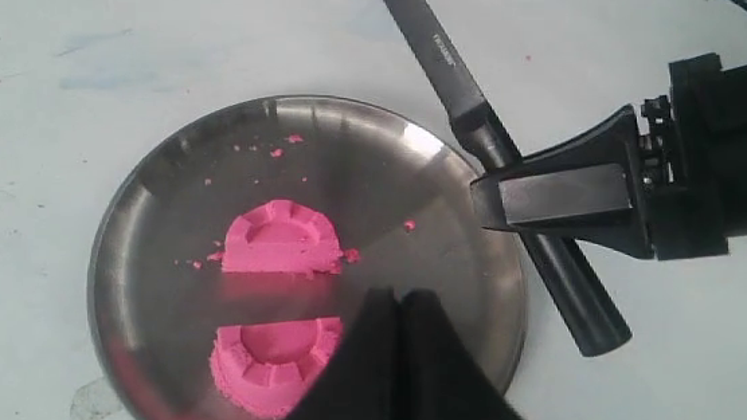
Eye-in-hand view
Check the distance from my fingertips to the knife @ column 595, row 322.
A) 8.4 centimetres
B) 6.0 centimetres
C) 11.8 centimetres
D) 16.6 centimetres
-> D) 16.6 centimetres
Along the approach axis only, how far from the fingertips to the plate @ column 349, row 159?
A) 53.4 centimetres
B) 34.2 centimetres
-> B) 34.2 centimetres
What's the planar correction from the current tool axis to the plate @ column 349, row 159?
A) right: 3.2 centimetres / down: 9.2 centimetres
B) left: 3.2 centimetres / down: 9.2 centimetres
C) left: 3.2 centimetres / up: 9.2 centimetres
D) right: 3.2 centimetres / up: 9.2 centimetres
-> B) left: 3.2 centimetres / down: 9.2 centimetres
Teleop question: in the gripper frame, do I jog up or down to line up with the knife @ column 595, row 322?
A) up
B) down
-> B) down
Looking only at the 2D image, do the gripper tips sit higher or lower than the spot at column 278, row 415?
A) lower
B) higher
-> B) higher
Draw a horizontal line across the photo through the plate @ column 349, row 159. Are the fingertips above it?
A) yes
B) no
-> B) no
